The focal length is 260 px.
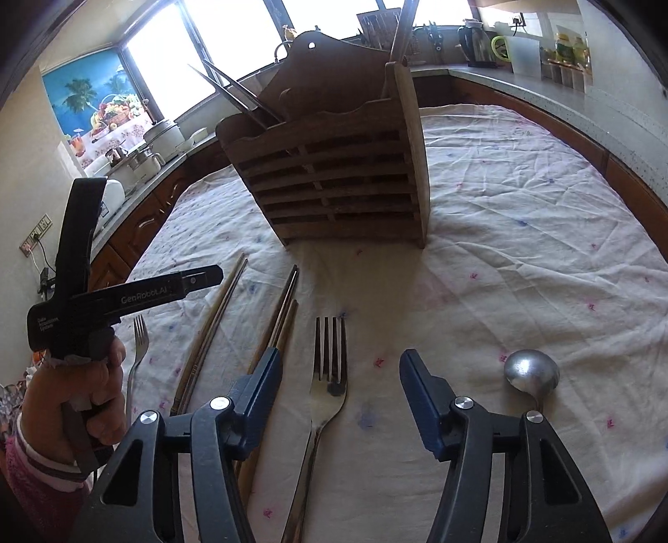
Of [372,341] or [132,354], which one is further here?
[132,354]

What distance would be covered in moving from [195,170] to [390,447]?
161.9 cm

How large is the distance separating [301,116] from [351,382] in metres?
0.17

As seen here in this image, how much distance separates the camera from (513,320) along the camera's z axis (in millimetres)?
133

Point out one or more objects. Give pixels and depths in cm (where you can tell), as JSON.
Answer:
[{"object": "steel fork", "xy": [328, 376], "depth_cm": 15.1}, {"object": "spoon", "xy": [530, 372], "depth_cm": 10.7}, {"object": "kettle", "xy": [476, 42]}, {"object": "wooden utensil holder", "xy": [334, 176], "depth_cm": 17.2}]

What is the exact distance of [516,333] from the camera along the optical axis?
0.13 metres

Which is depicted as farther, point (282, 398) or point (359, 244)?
point (359, 244)

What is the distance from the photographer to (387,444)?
0.12 meters

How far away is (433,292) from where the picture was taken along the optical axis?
16.7 centimetres

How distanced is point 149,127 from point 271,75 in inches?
47.48

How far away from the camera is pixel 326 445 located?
0.407 feet

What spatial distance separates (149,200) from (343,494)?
135.0 cm

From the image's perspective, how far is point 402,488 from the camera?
9.7cm

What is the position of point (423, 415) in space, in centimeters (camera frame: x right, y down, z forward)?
(3.1, 4.6, 8.1)

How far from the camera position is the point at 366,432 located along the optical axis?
123mm

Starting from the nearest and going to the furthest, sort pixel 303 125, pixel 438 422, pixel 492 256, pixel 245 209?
pixel 438 422 → pixel 303 125 → pixel 492 256 → pixel 245 209

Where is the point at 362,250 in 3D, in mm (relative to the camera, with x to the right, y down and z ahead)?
(19, -30, 214)

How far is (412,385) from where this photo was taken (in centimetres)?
9.6
